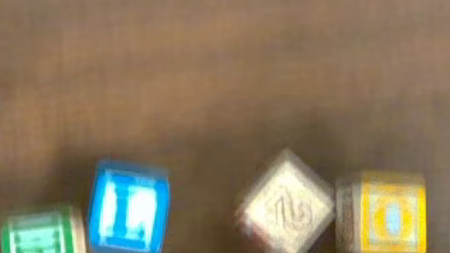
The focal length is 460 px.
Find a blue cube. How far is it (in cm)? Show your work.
Pixel: (126, 208)
Opposite edges: (91, 205), (168, 218)
Apparent size = sqrt((168 - 91)**2 + (218 - 205)**2) = 78 px
Physical size ~ 3.4 cm
Depth = focal length * physical size / apparent size = 460 * 3.4 / 78 = 20.1 cm
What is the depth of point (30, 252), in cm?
19.5
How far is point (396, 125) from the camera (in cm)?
24.4
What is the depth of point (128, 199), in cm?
19.9
